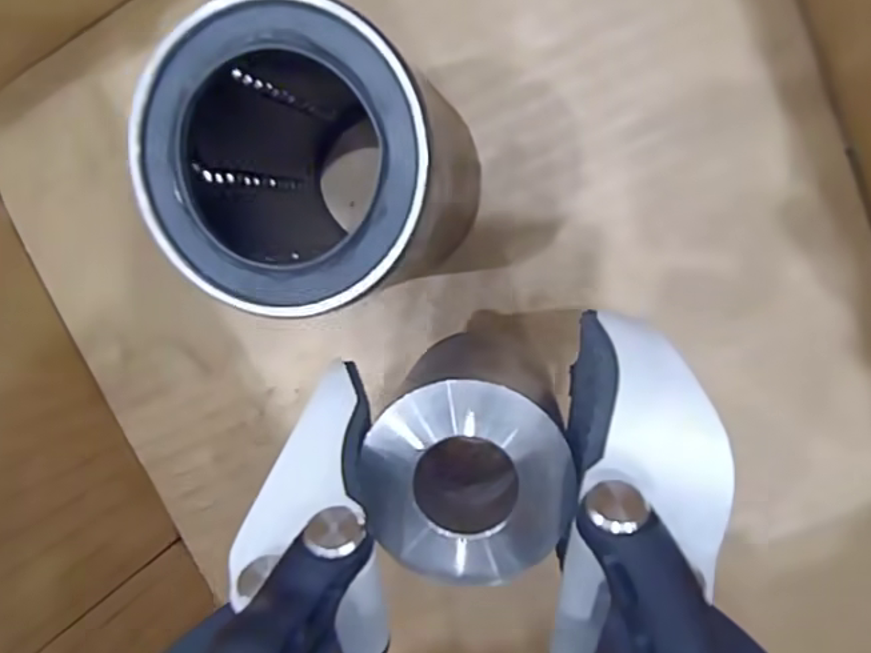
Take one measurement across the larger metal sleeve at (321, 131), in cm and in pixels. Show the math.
Real size ≈ 4.9 cm
Edges: (181, 272), (398, 55)
Size in the image = √((398 − 181)² + (272 − 55)²) = 307 px
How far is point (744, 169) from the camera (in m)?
0.154
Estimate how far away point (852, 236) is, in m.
0.154
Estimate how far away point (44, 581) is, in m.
0.151
